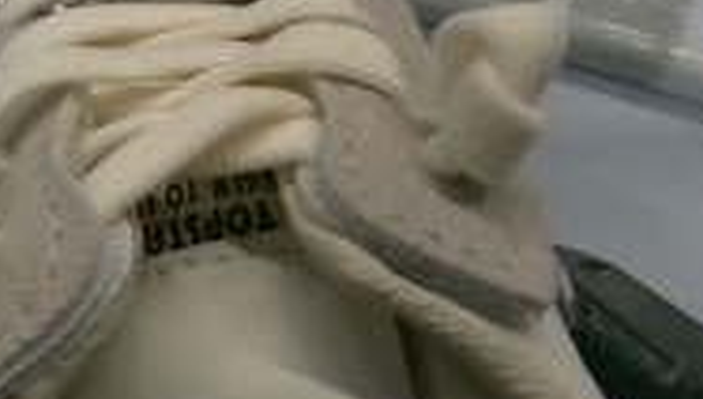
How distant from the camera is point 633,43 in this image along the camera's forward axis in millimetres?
194

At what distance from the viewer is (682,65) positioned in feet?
0.628

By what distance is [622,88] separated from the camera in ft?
0.650

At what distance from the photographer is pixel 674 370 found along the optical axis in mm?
77

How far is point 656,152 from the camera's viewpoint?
7.44 inches

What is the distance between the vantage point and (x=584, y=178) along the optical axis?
0.604ft

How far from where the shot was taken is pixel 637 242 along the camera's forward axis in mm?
176
